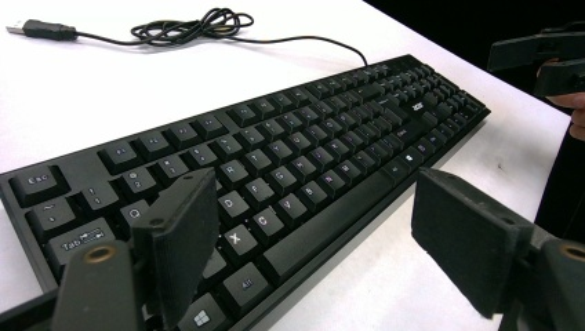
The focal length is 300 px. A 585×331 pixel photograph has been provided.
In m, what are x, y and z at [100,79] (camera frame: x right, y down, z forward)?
(-0.151, -0.068, 0.233)

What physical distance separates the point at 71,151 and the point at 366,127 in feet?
0.688

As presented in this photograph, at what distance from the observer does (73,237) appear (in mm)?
130

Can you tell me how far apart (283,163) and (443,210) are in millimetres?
127

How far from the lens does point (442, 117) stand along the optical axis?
307mm

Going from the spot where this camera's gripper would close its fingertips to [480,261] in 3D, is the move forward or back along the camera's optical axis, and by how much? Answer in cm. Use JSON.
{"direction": "back", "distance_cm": 4.2}

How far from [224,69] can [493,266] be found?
10.76 inches

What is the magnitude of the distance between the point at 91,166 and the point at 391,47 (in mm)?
434

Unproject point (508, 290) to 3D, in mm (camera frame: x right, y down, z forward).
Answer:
(49, 28, 67)

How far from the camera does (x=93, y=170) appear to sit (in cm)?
15.6

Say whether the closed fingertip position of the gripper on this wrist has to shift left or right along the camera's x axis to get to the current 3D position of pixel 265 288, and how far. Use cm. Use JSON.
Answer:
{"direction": "left", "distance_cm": 2.2}

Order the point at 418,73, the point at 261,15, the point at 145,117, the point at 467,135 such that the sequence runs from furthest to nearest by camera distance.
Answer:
the point at 261,15, the point at 418,73, the point at 467,135, the point at 145,117

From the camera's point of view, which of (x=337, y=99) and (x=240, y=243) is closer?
(x=240, y=243)

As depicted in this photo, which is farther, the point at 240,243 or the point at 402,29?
the point at 402,29

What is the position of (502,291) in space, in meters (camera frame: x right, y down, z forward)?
(0.048, 0.029, 0.068)

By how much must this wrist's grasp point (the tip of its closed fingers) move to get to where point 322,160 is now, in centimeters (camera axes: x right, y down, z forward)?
(1.1, -1.1, 9.3)

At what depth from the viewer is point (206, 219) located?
0.091 metres

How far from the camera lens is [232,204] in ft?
0.535

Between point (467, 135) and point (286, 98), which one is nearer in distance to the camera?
point (286, 98)

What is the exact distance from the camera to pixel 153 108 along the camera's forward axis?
227 mm

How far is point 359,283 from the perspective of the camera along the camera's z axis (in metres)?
0.175

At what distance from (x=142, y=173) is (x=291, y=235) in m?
0.087

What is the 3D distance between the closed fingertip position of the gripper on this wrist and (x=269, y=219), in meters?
0.060

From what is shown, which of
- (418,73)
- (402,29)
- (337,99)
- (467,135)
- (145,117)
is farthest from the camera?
(402,29)

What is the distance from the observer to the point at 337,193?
195 mm

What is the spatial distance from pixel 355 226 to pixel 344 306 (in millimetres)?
46

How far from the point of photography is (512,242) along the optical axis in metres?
0.064
